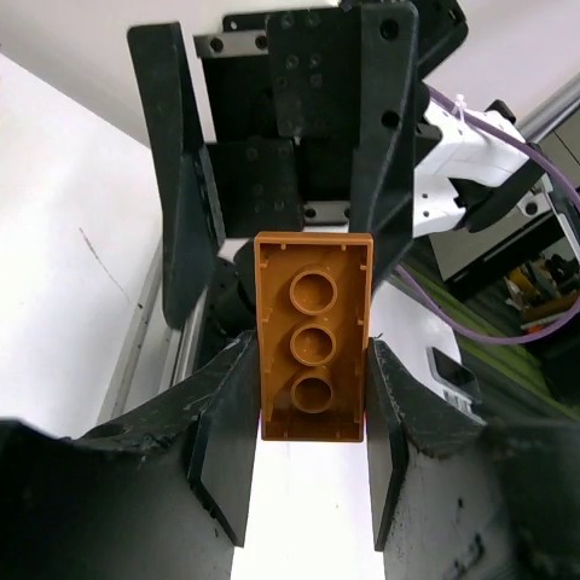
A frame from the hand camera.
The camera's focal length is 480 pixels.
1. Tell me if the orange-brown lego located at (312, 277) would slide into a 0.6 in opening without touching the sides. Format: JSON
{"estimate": false}
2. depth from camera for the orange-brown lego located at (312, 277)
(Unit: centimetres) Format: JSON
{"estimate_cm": 13.2}
